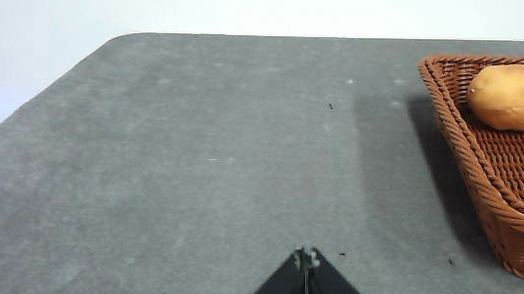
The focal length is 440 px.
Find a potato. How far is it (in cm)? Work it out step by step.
Pixel: (517, 97)
Opposite edges: (516, 64), (516, 130)
Size in pixels = 130 - 64 = 66 px
Actual size ~ 6.1 cm
Depth = focal length * actual size / size in pixels = 440 * 6.1 / 66 = 40.7 cm
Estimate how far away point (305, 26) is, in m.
0.703
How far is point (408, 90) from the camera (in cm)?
53.5
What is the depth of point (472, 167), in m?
0.287
